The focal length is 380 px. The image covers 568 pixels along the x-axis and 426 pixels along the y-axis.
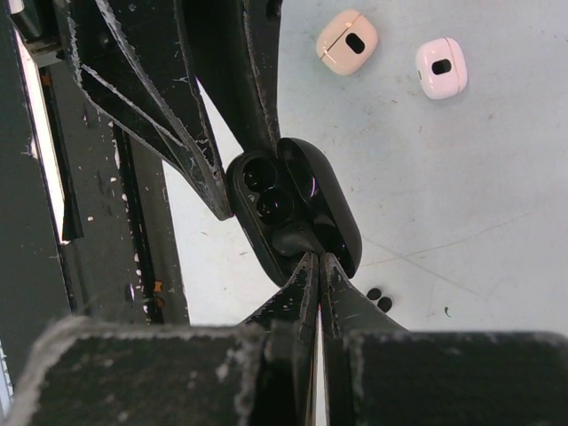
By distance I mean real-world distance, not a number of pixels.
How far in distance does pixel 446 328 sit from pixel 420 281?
6.0cm

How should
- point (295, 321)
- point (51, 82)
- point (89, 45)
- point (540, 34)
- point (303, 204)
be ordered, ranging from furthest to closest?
point (540, 34), point (51, 82), point (303, 204), point (89, 45), point (295, 321)

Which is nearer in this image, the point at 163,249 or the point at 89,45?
the point at 89,45

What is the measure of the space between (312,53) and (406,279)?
234mm

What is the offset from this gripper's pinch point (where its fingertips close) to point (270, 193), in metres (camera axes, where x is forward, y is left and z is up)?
(0.013, 0.019, 0.026)

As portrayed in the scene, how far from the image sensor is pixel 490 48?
362 mm

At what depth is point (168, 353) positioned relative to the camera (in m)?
0.034

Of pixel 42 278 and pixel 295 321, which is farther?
pixel 42 278

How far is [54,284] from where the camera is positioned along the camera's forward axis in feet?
1.115

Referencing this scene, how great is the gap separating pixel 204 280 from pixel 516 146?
339 mm

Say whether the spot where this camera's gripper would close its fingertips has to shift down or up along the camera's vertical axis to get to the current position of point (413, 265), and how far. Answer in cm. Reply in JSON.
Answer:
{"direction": "down", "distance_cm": 3.5}

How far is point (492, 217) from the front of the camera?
1.235 ft

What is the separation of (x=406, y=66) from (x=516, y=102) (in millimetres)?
124

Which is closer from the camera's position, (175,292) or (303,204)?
(303,204)

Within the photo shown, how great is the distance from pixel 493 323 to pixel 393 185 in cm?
18.7

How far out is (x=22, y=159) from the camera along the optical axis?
33.1 centimetres

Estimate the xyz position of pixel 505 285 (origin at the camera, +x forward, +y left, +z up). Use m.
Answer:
(0.384, -0.235, -0.077)

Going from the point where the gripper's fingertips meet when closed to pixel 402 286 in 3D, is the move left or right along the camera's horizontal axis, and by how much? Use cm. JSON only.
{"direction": "right", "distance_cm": 10.5}

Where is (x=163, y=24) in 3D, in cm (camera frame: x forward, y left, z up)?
(11.3, 3.4, 5.4)

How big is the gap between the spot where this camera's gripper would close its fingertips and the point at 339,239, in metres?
0.013

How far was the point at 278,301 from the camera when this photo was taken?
95 mm

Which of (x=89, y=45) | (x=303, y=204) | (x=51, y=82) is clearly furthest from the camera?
(x=51, y=82)

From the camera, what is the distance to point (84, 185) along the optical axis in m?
0.339

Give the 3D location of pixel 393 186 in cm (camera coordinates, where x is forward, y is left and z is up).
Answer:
(36.5, -10.7, 2.5)

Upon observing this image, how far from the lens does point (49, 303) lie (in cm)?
34.1

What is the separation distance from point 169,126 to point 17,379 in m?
0.320

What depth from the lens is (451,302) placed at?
37.9cm
